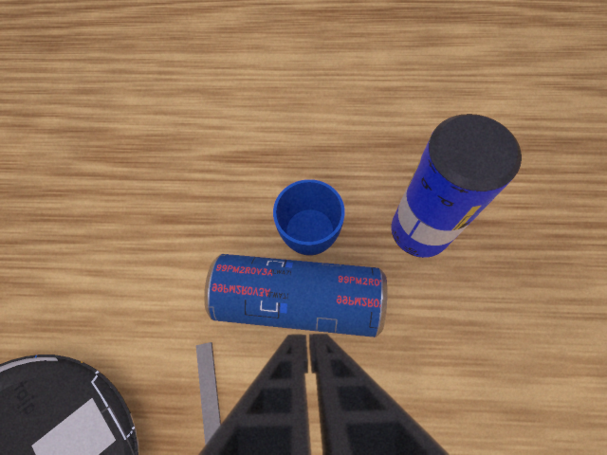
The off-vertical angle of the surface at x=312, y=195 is 6 degrees.
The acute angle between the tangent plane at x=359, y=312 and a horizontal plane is 30 degrees.
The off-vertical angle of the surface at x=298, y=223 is 90 degrees.
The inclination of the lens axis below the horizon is 68 degrees.
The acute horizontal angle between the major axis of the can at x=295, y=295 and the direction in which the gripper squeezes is 7 degrees.
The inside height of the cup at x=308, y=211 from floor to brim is 0.04 m.
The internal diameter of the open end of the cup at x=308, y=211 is 0.05 m.
